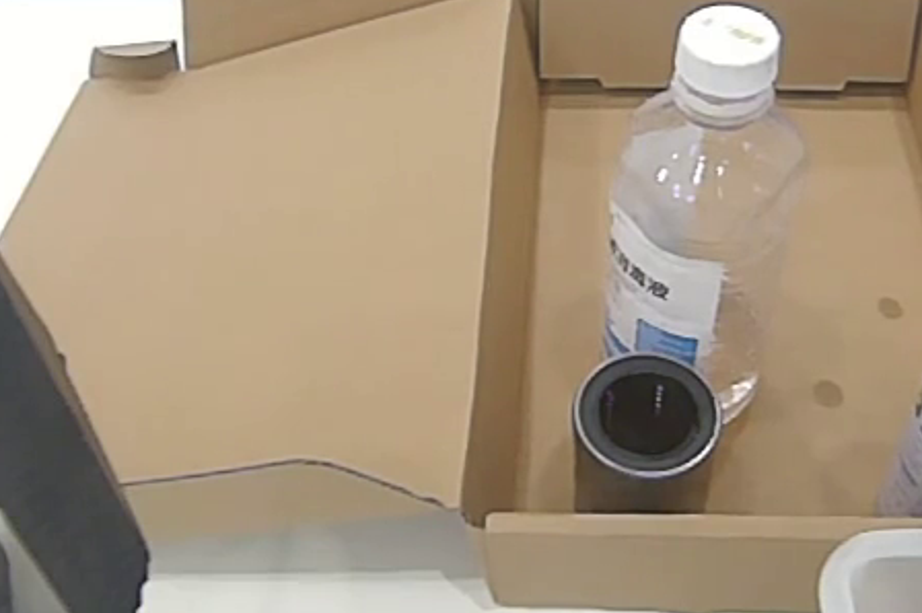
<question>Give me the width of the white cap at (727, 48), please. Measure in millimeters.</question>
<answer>Roughly 31 millimeters.</answer>
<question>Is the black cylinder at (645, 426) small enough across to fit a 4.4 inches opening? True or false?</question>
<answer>true</answer>
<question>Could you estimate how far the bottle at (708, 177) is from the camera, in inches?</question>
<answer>Depth: 12.3 inches.</answer>
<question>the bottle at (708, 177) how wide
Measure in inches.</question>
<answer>It measures about 2.3 inches.</answer>
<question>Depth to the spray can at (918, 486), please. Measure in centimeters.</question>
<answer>Maybe 34.1 centimeters.</answer>
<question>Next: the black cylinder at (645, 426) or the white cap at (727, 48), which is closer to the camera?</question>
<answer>Pretty sure it's the white cap.</answer>
